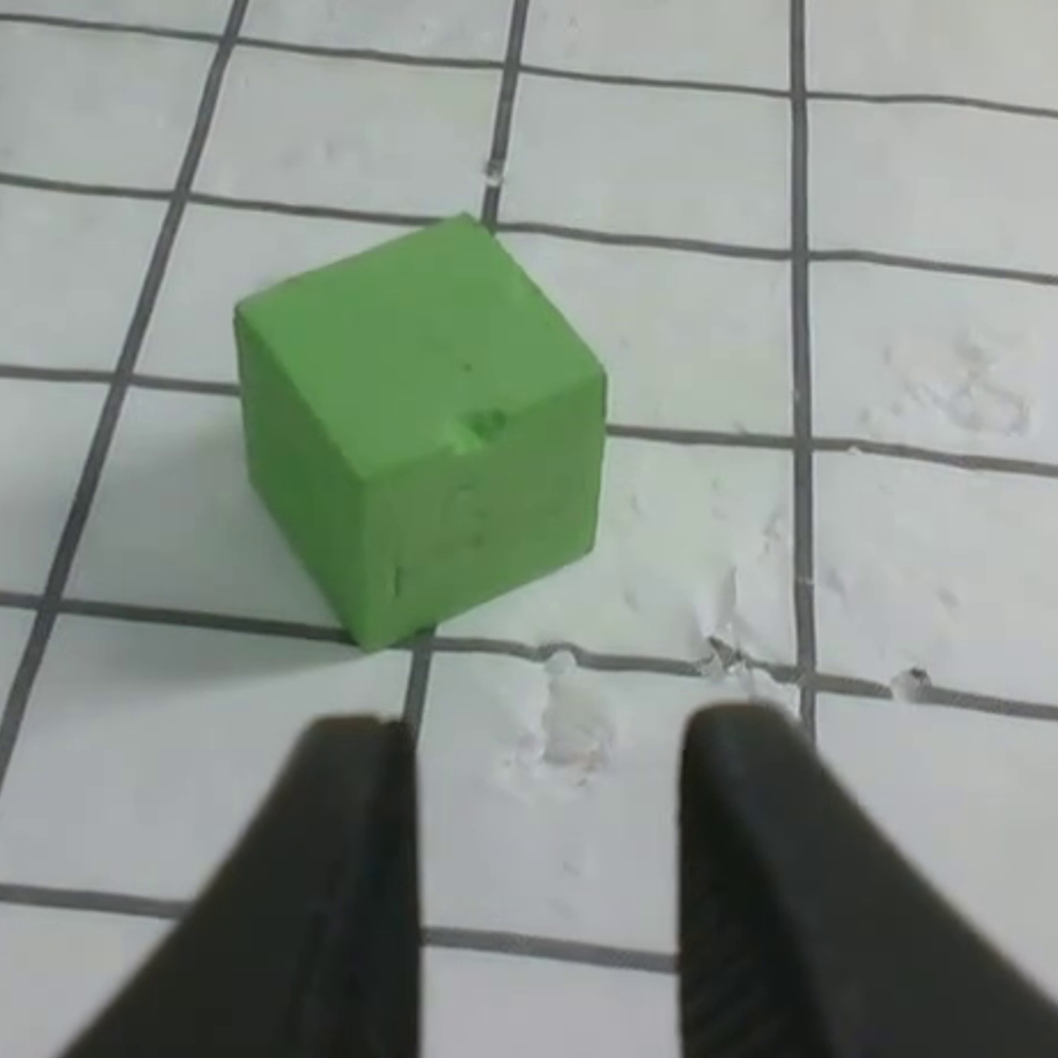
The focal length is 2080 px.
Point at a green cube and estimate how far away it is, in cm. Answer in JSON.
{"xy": [417, 417], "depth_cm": 24.5}
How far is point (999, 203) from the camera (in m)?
0.33
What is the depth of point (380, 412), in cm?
24.6
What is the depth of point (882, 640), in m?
0.27
